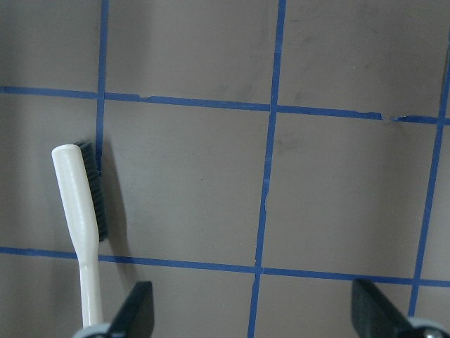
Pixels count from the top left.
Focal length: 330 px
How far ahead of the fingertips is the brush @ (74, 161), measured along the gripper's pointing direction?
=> 25.9 cm.
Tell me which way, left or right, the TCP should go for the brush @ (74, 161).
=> Left.
